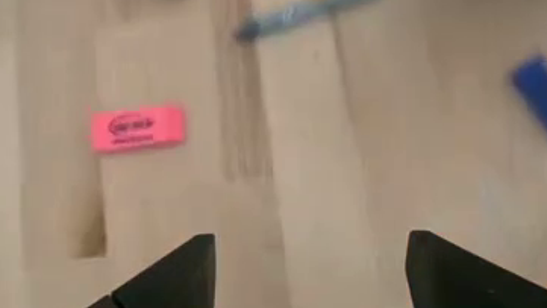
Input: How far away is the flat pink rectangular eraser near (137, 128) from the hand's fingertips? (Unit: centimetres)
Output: 18.2
